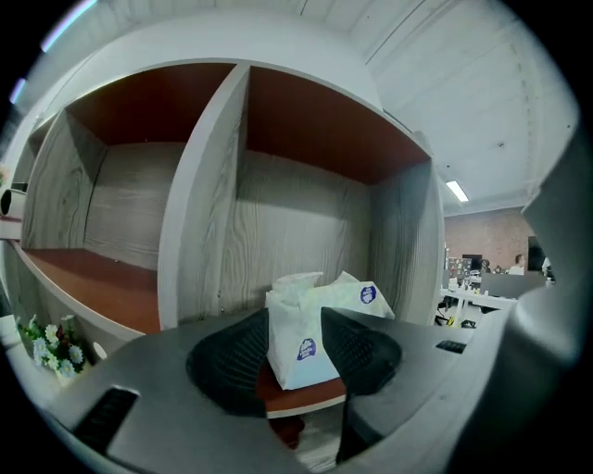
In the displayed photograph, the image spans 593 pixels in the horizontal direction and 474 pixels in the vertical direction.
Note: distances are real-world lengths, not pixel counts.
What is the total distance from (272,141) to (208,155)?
13.8cm

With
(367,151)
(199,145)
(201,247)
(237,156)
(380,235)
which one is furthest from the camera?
(380,235)

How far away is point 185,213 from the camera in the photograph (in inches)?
2.28

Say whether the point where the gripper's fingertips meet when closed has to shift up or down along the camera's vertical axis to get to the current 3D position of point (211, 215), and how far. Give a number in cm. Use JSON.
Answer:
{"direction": "up", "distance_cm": 7.1}

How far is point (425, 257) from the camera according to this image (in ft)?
0.482

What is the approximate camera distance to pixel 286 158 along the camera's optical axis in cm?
21.1

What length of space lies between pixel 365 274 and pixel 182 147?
0.391m

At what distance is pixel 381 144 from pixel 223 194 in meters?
0.201

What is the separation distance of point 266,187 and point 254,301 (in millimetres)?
169

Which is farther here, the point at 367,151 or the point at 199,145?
the point at 367,151

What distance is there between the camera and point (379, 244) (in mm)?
228

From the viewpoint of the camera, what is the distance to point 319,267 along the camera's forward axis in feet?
0.721

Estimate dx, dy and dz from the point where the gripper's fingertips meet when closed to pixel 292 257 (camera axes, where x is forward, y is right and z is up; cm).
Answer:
(9.8, -1.6, 2.2)

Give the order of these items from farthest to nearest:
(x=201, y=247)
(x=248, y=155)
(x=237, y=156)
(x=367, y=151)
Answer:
(x=248, y=155)
(x=367, y=151)
(x=237, y=156)
(x=201, y=247)

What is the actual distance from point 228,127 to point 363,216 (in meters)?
0.249

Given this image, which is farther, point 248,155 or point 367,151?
point 248,155

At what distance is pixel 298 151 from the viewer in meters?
0.192

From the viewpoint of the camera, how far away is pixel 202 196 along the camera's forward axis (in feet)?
0.247

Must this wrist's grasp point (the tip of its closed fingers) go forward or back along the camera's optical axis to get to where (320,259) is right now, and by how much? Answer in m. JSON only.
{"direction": "forward", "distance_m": 0.111}

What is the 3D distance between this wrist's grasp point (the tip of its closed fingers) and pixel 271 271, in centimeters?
9.9

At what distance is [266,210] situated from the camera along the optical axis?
0.199 meters

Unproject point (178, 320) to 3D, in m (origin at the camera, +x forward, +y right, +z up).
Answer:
(0.053, -0.062, -0.044)

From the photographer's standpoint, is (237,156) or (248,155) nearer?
(237,156)

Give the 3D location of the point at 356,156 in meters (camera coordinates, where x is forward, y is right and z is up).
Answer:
(0.184, 0.088, 0.121)

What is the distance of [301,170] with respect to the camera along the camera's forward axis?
219 mm

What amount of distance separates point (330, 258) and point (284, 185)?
0.456 ft

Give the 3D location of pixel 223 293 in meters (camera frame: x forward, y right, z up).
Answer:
(0.173, -0.102, -0.078)
